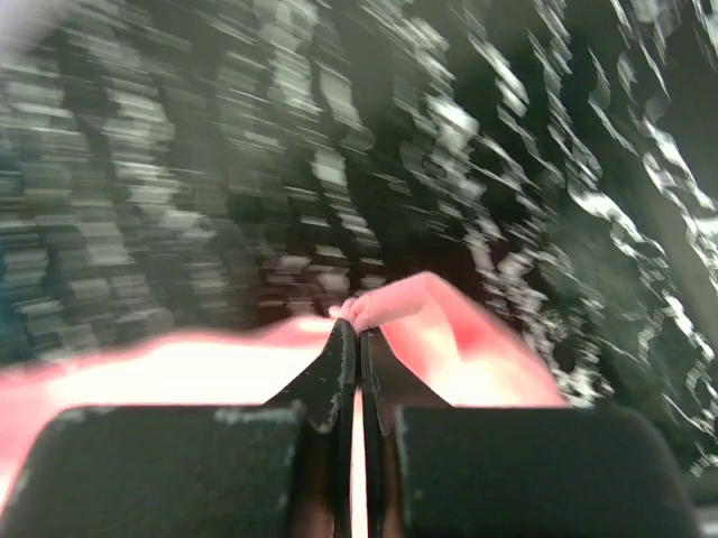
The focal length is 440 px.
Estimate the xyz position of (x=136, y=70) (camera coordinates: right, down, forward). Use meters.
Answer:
(-0.263, -0.236, 0.503)

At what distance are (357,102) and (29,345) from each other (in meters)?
0.584

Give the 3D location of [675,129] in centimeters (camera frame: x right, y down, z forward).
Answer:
(23.7, -11.0, 33.0)

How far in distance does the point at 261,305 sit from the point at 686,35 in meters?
0.437

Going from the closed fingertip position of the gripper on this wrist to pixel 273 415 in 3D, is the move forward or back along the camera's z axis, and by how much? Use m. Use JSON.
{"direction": "back", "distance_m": 0.115}

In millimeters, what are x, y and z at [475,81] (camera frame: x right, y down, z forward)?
(96, -166, 376)

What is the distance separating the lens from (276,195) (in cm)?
45.7

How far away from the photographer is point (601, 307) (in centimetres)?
36.2

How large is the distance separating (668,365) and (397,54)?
1.150 ft

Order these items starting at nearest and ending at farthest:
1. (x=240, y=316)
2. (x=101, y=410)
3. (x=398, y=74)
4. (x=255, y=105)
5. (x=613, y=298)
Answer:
(x=101, y=410)
(x=613, y=298)
(x=398, y=74)
(x=255, y=105)
(x=240, y=316)

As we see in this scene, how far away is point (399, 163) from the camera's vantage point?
40.7cm

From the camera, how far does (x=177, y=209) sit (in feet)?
1.654

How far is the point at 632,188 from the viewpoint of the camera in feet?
1.129

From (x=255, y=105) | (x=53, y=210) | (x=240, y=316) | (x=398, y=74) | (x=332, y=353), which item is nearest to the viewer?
(x=332, y=353)

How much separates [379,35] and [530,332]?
301mm

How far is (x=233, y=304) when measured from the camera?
49.1 cm

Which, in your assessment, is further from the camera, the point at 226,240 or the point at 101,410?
the point at 226,240

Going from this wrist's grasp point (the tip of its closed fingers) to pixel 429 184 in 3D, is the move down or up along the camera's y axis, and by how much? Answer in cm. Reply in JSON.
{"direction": "up", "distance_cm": 10.1}

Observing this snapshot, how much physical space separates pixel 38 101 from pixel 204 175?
28.2 cm

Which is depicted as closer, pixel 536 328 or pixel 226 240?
pixel 536 328

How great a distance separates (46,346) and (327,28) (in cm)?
56.8

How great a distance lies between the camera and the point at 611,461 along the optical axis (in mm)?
32

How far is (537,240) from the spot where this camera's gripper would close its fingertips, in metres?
0.274

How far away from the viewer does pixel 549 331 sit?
1.240ft

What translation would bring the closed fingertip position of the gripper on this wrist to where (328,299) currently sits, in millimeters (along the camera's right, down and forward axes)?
(-34, 7, 300)

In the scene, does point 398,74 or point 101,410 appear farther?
point 398,74

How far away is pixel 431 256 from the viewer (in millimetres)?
407
